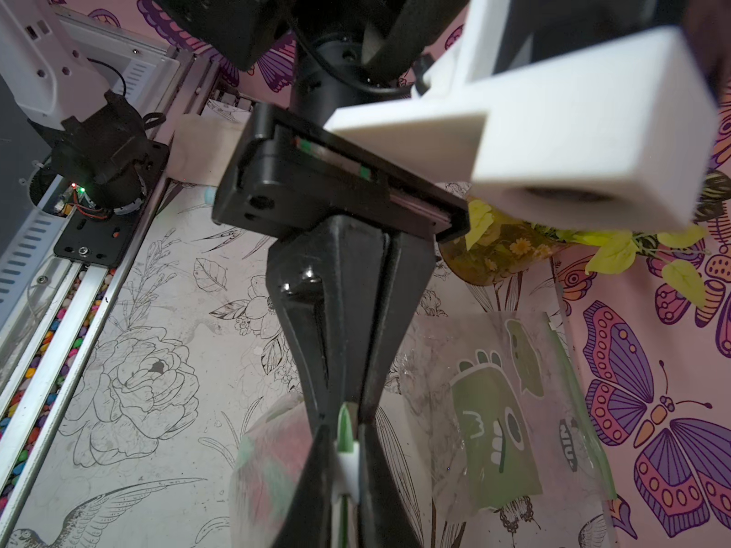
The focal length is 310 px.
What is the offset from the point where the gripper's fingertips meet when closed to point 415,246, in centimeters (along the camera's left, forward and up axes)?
(-2.5, 2.2, 5.9)

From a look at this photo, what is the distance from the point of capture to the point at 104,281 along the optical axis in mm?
366

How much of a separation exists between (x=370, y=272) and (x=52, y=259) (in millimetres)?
456

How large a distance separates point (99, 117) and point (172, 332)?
0.759 ft

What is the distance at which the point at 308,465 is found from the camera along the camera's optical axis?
7.7 cm

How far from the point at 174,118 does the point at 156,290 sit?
0.287 m

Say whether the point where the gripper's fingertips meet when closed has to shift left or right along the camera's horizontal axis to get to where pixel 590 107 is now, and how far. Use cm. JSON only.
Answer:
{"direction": "right", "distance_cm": 4.0}

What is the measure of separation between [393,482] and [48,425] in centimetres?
41.7

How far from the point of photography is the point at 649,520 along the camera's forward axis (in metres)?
0.461

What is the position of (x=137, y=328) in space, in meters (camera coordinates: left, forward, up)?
(0.280, 0.358, -0.062)

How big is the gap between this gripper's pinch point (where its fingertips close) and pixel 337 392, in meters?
0.016

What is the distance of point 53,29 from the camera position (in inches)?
9.47

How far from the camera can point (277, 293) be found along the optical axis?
0.135 metres

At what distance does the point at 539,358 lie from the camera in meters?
0.528

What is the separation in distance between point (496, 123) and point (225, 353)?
40.0 cm

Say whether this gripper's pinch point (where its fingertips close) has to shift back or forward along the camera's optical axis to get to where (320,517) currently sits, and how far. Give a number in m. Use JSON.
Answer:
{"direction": "back", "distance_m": 0.032}

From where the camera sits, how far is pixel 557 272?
26.48 inches

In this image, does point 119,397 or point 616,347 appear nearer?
point 119,397

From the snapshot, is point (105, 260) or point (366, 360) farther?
point (105, 260)

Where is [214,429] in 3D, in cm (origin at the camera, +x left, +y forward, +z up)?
(17.5, 34.8, -16.8)

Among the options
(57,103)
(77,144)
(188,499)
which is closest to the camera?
(57,103)

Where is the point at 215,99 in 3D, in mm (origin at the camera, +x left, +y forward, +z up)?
(279, 549, 304)

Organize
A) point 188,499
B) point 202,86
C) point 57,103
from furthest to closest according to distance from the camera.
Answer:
point 202,86, point 188,499, point 57,103

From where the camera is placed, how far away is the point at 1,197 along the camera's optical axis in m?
0.355

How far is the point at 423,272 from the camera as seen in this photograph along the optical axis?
12.1 cm

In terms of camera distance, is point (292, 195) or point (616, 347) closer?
point (292, 195)

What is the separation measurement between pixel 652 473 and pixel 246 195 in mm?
642
